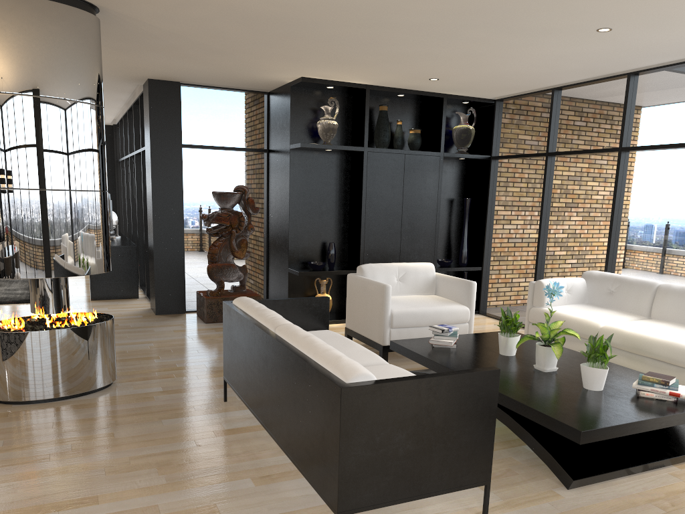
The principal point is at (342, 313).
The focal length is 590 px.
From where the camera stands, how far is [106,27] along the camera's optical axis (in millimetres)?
4598

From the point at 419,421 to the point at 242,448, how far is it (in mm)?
1386

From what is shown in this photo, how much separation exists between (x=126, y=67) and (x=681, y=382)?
590 centimetres

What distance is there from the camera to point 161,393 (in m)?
4.46

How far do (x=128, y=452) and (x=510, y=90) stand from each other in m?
5.63

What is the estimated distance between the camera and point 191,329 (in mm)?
6538

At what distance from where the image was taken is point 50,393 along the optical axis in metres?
4.18

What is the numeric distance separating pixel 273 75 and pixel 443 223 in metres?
2.91

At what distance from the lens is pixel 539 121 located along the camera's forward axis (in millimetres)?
6787

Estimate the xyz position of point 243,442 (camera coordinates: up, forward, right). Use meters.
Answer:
(-0.79, 3.64, -0.61)

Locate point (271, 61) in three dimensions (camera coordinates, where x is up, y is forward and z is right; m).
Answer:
(2.40, 5.64, -0.68)

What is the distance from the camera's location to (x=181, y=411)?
4108mm

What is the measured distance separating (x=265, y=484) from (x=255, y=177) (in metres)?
5.18

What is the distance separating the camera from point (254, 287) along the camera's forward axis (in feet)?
25.6

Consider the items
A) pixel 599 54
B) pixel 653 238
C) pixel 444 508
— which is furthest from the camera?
pixel 653 238

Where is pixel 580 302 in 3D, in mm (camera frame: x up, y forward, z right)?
(105, 5780, 2334)

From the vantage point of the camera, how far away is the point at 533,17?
403 cm

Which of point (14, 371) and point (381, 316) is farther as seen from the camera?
point (381, 316)

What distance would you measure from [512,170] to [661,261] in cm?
235

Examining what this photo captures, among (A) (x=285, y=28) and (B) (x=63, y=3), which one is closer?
(B) (x=63, y=3)

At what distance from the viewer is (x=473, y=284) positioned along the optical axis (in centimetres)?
558

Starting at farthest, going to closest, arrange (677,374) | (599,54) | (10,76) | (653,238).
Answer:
(653,238)
(599,54)
(677,374)
(10,76)

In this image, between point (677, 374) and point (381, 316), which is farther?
point (381, 316)
